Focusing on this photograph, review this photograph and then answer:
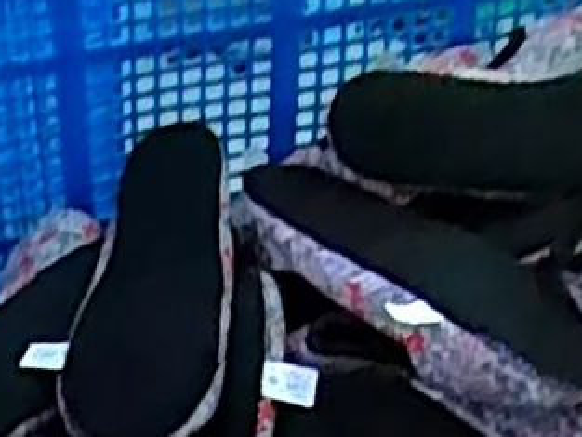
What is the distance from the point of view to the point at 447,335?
0.69 metres

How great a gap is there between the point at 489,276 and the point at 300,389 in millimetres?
153

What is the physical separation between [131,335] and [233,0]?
0.26 meters

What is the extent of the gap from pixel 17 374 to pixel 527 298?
0.30 meters

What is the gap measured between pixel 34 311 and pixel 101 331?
0.140 feet

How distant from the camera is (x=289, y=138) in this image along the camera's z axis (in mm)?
974

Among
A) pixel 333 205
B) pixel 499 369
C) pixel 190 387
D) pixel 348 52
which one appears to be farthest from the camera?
pixel 348 52

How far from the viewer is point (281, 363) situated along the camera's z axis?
73.1cm

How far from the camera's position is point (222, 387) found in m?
0.74

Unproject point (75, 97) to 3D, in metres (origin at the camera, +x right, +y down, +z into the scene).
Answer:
(-0.152, -0.086, 0.919)

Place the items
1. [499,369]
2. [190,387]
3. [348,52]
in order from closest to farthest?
[499,369] < [190,387] < [348,52]

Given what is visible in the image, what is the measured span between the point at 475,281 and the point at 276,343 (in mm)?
131

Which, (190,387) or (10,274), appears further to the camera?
(10,274)

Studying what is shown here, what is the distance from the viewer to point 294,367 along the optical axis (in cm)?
72.9

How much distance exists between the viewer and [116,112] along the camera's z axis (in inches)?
36.78

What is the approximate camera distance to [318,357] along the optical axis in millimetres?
746

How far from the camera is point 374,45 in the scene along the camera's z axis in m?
0.98

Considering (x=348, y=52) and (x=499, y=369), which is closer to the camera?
(x=499, y=369)

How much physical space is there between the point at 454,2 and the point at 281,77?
0.486ft

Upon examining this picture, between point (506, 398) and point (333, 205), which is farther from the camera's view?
point (333, 205)

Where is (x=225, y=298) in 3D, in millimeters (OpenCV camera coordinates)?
(-39, 48, 783)

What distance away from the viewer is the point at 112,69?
0.92 metres

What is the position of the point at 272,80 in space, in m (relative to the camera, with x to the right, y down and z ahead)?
(-0.014, -0.099, 0.949)
